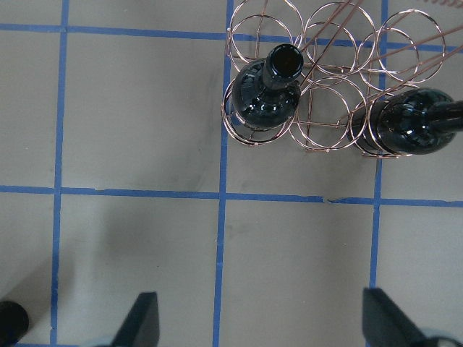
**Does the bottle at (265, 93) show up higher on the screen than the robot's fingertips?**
yes

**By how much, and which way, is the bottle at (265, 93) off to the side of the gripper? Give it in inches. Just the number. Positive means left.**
-0.7

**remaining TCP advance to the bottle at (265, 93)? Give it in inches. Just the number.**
6.6

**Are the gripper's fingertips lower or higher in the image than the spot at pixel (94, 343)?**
higher

